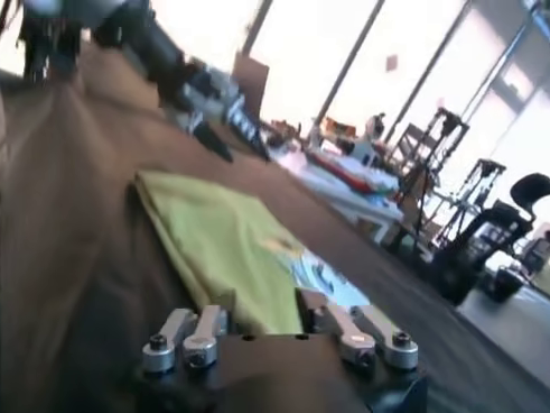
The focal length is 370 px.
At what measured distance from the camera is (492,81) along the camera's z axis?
4.72 metres

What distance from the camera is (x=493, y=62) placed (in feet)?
15.25

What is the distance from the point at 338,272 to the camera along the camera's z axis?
554mm

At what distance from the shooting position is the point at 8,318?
0.21m

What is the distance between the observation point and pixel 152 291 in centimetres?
29.5

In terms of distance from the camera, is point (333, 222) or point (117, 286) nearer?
point (117, 286)

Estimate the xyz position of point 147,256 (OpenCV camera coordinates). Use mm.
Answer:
(-119, 46, 336)

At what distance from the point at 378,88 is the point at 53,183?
430.7 cm

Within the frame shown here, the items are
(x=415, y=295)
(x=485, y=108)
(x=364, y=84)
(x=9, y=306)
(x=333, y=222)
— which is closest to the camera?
(x=9, y=306)

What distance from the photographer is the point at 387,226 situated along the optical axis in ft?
4.03

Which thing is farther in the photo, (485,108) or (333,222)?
(485,108)

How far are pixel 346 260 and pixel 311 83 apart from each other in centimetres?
358.8

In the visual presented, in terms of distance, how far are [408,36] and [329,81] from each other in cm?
102.1

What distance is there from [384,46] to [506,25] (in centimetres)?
163.3

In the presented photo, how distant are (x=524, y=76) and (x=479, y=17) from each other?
1.12m

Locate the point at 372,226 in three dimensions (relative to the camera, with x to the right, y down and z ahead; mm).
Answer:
(311, 64, 1211)

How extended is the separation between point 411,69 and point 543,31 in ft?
5.93

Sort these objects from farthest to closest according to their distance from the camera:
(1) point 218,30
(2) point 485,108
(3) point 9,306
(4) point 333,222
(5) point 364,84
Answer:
(2) point 485,108 > (5) point 364,84 > (1) point 218,30 > (4) point 333,222 > (3) point 9,306

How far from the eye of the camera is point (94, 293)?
259mm

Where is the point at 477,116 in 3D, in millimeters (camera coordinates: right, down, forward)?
(2566, -1142, 4869)

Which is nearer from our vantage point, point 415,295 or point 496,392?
point 496,392

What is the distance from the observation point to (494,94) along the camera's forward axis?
482.3 cm

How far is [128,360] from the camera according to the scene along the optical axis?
221mm
